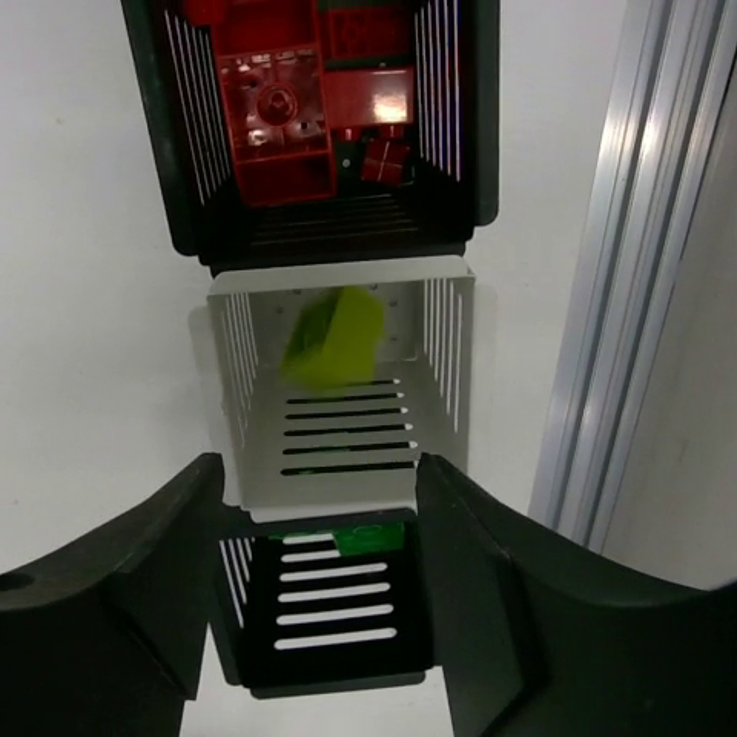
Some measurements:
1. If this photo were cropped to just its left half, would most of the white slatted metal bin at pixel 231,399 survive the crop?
Yes
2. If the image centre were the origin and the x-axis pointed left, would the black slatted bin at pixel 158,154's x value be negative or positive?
Positive
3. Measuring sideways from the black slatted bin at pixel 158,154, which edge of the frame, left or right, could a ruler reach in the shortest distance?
Left
